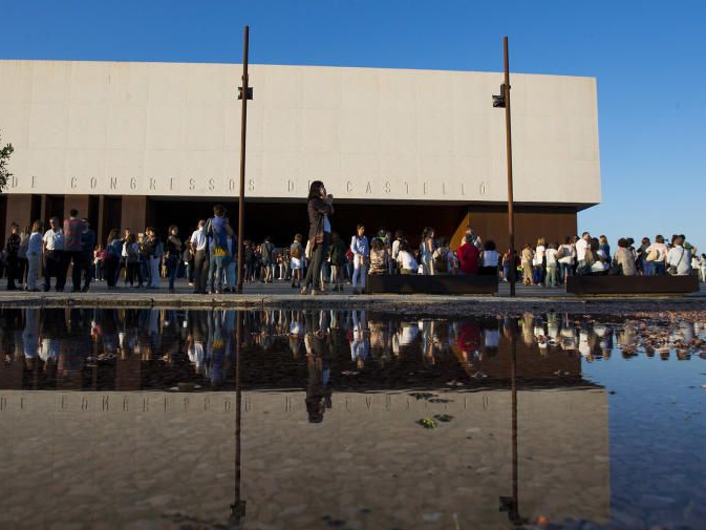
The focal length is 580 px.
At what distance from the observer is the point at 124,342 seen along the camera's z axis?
3.88 meters

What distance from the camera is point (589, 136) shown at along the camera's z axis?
31.2 meters

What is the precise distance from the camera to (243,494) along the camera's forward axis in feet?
3.93

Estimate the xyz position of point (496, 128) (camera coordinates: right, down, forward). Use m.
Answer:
(7.55, -7.18, 30.88)

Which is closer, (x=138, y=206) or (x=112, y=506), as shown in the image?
(x=112, y=506)

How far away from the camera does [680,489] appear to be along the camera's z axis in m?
1.25

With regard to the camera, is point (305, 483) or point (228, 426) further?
point (228, 426)

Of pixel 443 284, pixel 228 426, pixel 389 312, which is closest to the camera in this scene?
pixel 228 426

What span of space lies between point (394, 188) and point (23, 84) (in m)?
19.4

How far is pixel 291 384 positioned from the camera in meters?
2.44

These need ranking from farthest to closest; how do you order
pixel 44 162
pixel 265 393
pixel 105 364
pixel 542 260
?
pixel 44 162 > pixel 542 260 > pixel 105 364 > pixel 265 393

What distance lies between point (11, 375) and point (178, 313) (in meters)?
4.46

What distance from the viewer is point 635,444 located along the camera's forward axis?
5.22 feet

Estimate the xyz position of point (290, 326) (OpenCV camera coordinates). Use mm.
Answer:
(-578, 566, 5309)

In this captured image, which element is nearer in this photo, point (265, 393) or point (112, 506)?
point (112, 506)

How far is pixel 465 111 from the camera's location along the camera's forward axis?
30848 millimetres

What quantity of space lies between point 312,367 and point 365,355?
57 centimetres

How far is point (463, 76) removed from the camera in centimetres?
3094

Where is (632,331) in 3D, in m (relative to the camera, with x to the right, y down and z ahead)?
(2.43, 0.58, 5.16)

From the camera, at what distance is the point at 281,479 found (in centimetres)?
129

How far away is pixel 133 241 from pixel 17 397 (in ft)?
51.5

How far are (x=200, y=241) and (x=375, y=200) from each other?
19.6 meters

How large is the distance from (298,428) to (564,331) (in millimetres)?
3927
